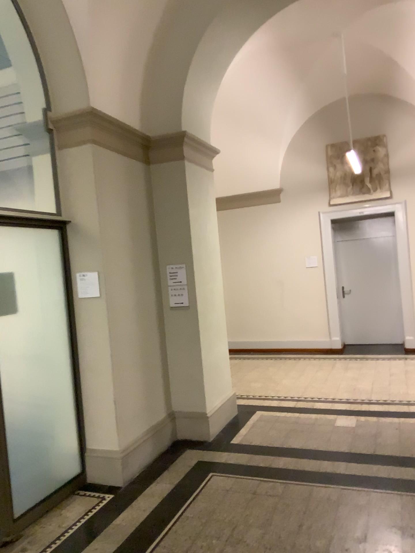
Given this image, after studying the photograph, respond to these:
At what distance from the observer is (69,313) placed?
388cm

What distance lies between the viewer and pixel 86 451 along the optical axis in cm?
377

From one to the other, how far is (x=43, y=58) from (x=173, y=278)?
7.18ft

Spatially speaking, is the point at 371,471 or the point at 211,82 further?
the point at 211,82

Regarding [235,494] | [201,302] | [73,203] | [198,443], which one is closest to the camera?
[235,494]

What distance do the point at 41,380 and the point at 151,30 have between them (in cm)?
325

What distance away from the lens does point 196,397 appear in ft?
14.9

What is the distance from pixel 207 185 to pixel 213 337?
1.61m

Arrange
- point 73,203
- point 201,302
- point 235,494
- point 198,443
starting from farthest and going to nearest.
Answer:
point 201,302 > point 198,443 > point 73,203 > point 235,494

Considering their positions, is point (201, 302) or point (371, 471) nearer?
point (371, 471)

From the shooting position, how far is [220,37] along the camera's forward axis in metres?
4.55

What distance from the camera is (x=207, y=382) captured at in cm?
463

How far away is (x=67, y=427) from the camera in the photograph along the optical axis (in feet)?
12.2

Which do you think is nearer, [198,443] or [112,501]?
[112,501]

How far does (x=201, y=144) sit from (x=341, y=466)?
10.6 feet

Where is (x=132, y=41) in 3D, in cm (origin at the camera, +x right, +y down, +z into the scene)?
(-66, -203, 405)

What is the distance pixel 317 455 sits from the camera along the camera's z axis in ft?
12.6

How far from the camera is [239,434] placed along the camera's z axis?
4457mm

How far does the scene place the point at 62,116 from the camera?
368cm

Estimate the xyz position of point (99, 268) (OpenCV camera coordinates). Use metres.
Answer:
(-0.88, -0.02, 3.77)

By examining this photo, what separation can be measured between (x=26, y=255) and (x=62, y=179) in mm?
725

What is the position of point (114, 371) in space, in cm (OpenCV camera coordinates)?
(-75, 83, 373)

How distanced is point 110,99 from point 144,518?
10.9 feet
